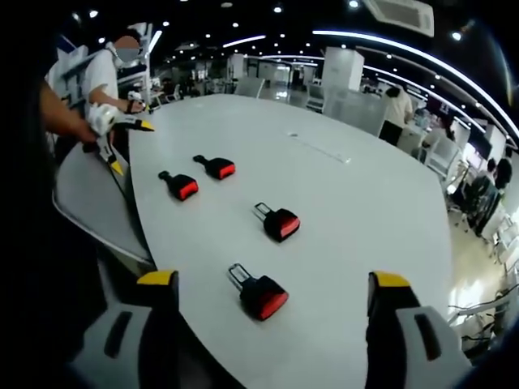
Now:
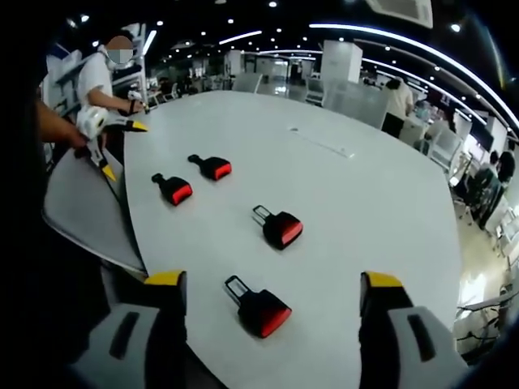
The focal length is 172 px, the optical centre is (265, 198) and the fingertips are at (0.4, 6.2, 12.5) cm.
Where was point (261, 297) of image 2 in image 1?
[261, 282]
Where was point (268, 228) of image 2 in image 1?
[268, 223]
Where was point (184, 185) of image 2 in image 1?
[191, 182]
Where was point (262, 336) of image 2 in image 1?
[261, 319]
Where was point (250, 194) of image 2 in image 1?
[252, 192]
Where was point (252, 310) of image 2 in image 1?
[252, 295]
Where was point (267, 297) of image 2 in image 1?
[266, 283]
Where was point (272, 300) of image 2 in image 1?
[271, 285]
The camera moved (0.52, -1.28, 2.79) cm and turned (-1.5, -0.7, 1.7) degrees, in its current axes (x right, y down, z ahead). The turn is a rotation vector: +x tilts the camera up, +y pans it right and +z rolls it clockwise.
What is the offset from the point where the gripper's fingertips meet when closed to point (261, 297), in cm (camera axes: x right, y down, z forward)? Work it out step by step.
In image 1: (261, 282)
Lens distortion: too large to triangulate
Depth by eye ≈ 17.6 cm
Right of the camera ≈ -0.5 cm
Down from the camera ≈ 11.4 cm
From the fingertips = (right, down, depth) − fingertips = (-0.5, 11.4, 17.6) − (0.4, 6.2, 12.5) = (-0.9, 5.2, 5.1) cm
Between the fingers? no
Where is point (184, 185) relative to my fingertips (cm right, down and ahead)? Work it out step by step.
In image 1: (191, 182)
Lens distortion: small
Corrected for the turn = (191, 182) rotated by (1.5, 0.7, -1.7) degrees = (193, 180)
Shift in x = 193 − 184 = 9 px, too small to triangulate
Depth by eye ≈ 31.0 cm
Right of the camera ≈ -15.9 cm
Down from the camera ≈ -2.7 cm
From the fingertips = (right, down, depth) − fingertips = (-15.9, -2.7, 31.0) − (0.4, 6.2, 12.5) = (-16.3, -8.9, 18.5) cm
Between the fingers? no
